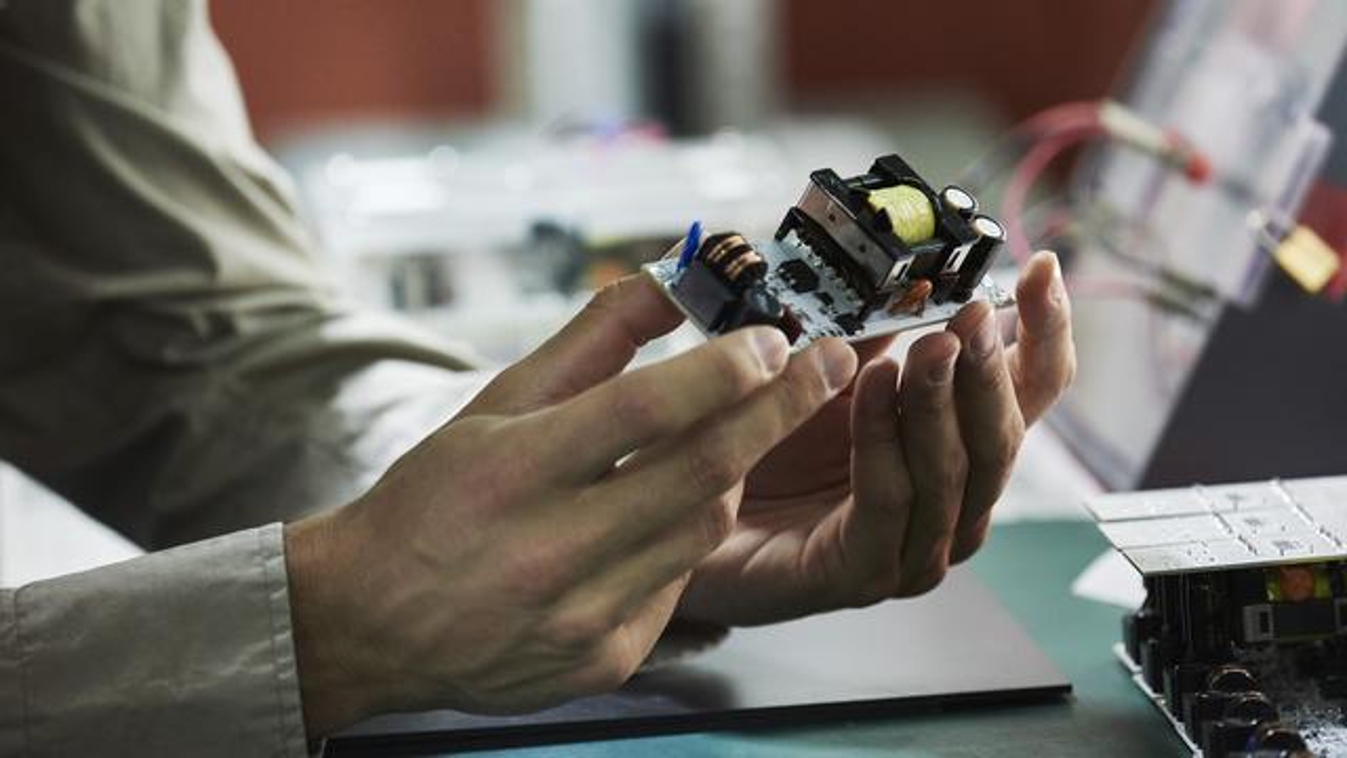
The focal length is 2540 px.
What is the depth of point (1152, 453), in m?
0.840
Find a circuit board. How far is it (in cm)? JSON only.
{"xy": [826, 295], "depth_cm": 65.2}
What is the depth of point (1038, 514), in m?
0.843
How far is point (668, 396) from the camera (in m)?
0.583
